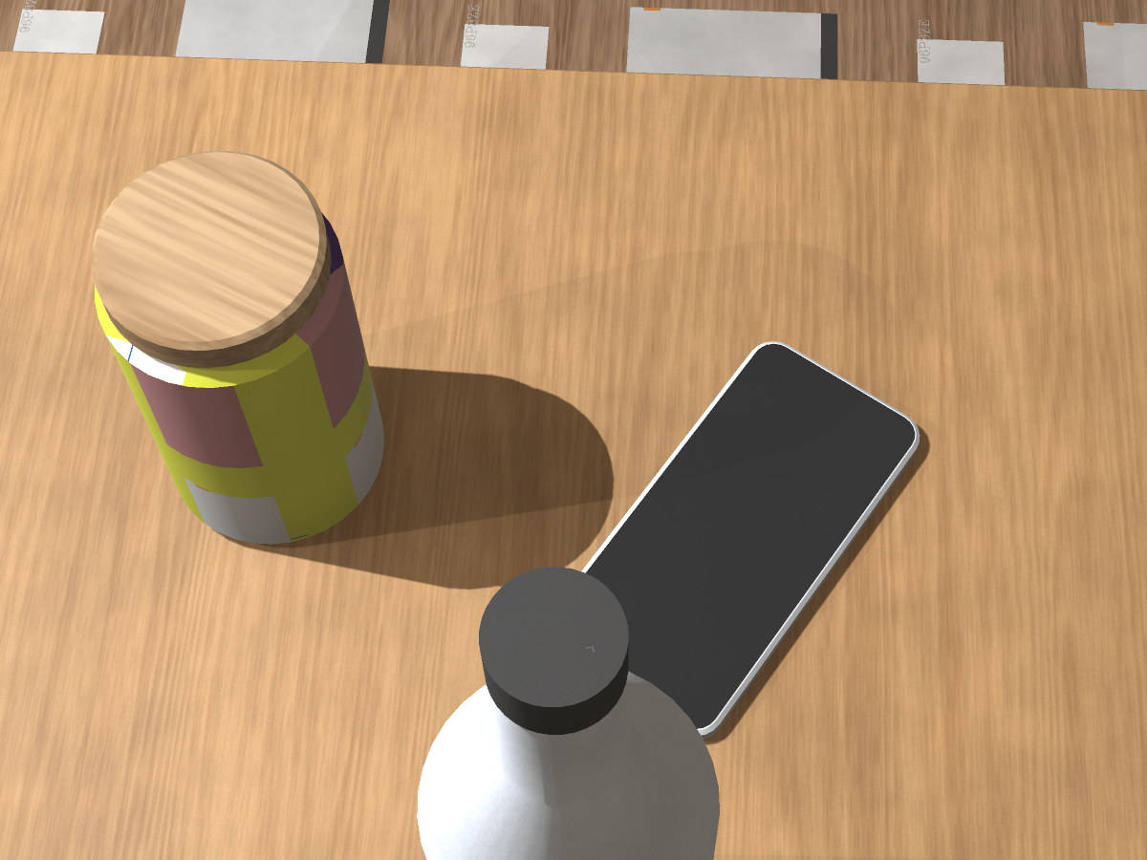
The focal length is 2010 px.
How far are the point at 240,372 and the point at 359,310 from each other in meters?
0.16

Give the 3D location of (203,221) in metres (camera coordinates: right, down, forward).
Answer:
(-0.117, -0.066, 0.632)

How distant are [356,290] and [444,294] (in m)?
0.04

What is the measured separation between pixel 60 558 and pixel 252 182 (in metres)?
0.18

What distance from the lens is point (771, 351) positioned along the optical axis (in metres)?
0.76

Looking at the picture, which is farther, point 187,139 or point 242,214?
point 187,139

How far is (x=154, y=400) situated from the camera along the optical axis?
25.56 inches

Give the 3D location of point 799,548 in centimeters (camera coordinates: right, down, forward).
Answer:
(8.2, 4.3, 72.6)

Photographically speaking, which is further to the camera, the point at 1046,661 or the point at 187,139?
the point at 187,139

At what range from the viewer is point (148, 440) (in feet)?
2.50

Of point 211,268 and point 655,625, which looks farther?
point 655,625

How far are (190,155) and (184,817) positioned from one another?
0.750ft

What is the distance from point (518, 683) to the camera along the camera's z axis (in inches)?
15.60

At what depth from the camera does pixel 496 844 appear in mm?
468

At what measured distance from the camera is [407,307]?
786 mm

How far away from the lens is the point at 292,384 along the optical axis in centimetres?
64.1

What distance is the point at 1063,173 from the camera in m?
0.81

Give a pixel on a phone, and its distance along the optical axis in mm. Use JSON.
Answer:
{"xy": [747, 525], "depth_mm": 731}
